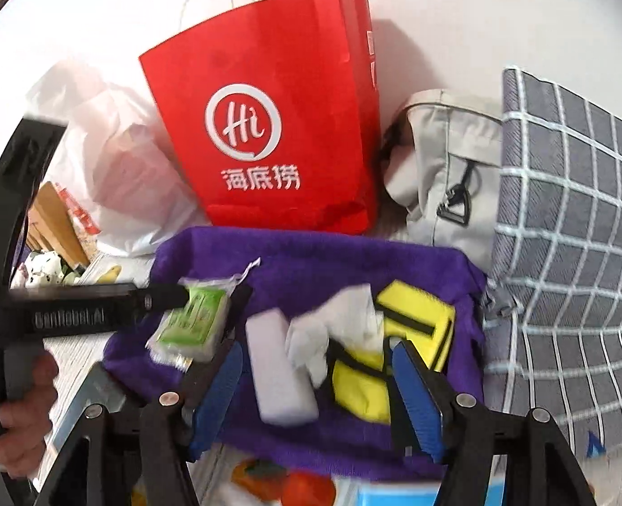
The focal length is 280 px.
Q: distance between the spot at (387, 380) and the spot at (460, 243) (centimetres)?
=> about 15.1 cm
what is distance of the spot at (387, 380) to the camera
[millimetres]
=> about 178 mm
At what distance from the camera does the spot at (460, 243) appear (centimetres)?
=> about 24.4 cm
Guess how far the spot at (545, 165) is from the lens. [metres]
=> about 0.136 m
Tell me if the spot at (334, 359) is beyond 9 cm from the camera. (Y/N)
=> Y
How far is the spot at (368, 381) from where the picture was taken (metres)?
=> about 0.182 m
